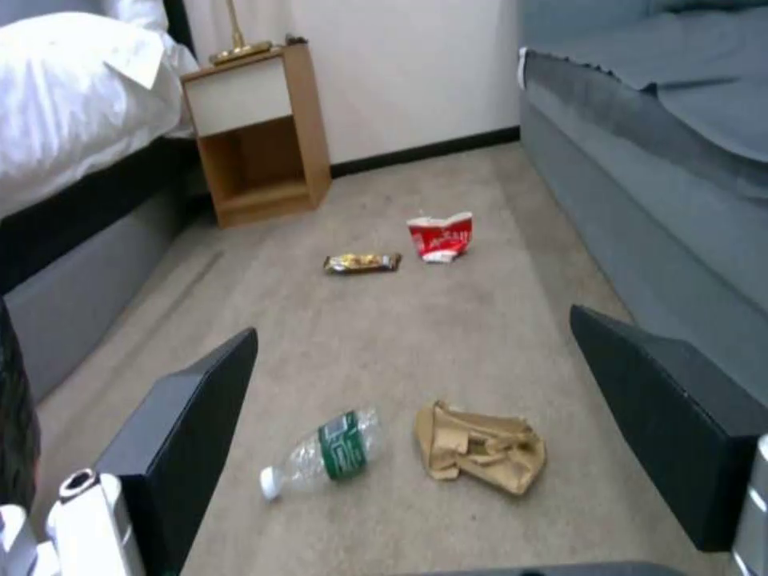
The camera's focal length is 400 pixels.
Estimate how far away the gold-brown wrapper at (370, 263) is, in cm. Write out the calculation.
Actual size ≈ 20.5 cm
Endpoints: (324, 264), (399, 263)
Size in the image = sqrt((399 - 324)^2 + (264 - 263)^2) = 75 px
Depth = focal length * actual size / size in the image = 400 * 20.5 / 75 = 109.3 cm
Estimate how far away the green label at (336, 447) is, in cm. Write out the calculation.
Actual size ≈ 5.6 cm
Endpoints: (321, 452), (362, 441)
Size in the image = sqrt((362 - 321)^2 + (452 - 441)^2) = 42 px
Depth = focal length * actual size / size in the image = 400 * 5.6 / 42 = 53.3 cm
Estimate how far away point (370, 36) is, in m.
1.570
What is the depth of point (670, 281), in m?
0.517
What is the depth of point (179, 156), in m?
1.471
